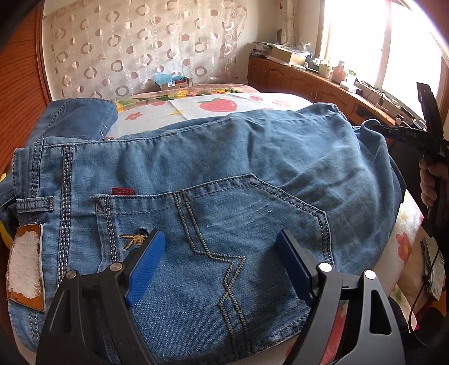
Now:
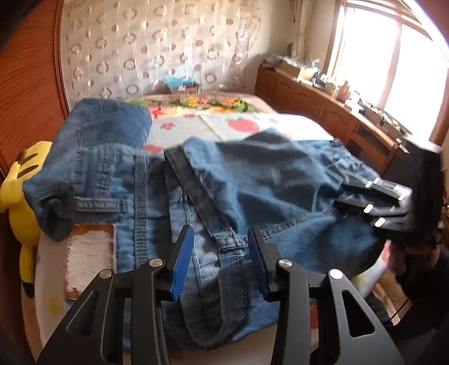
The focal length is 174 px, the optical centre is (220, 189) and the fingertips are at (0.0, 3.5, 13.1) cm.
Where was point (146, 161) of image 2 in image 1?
[75, 150]
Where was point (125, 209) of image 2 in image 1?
[51, 207]
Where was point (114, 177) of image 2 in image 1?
[43, 173]
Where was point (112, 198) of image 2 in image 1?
[41, 197]
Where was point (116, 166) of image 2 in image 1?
[44, 161]
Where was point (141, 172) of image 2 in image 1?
[68, 163]
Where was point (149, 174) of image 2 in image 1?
[78, 165]
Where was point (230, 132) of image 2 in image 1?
[200, 113]
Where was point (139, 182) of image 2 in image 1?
[66, 175]
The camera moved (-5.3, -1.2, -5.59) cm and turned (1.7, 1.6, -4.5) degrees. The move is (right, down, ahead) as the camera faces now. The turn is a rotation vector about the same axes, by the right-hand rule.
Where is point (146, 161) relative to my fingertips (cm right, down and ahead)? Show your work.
In image 1: (75, 150)
Lens distortion: too large to triangulate
Estimated depth ≈ 16.6 cm
Right of the camera ≈ -7.6 cm
Down from the camera ≈ -2.8 cm
Offset = (right, down, depth) − fingertips = (-7.6, -2.8, 16.6) − (0.0, 3.5, 13.1) = (-7.6, -6.3, 3.5) cm
Between the fingers? no
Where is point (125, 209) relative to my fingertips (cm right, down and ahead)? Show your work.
In image 1: (51, 207)
Lens distortion: too large to triangulate
Estimated depth ≈ 14.1 cm
Right of the camera ≈ -8.7 cm
Down from the camera ≈ 1.8 cm
Offset = (right, down, depth) − fingertips = (-8.7, 1.8, 14.1) − (0.0, 3.5, 13.1) = (-8.7, -1.7, 1.0) cm
Between the fingers? no
